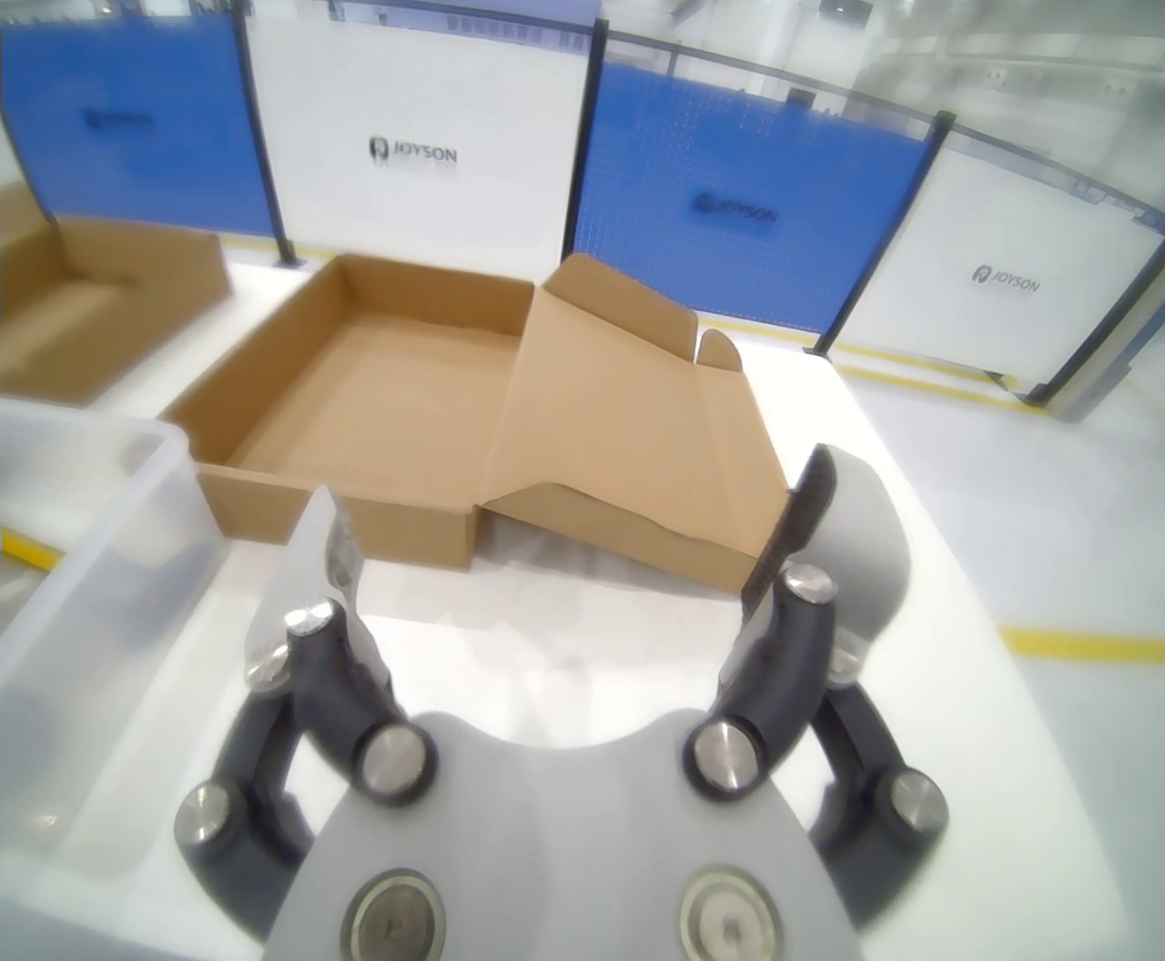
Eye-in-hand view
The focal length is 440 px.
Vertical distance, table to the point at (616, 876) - 207 millimetres
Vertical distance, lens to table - 273 millimetres
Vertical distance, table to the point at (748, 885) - 210 millimetres
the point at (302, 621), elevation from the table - 189 millimetres
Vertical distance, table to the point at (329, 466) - 0 millimetres
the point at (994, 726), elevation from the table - 0 millimetres
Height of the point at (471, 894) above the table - 204 millimetres
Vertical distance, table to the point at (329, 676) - 193 millimetres
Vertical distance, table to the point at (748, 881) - 209 millimetres
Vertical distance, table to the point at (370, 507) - 57 millimetres
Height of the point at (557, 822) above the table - 205 millimetres
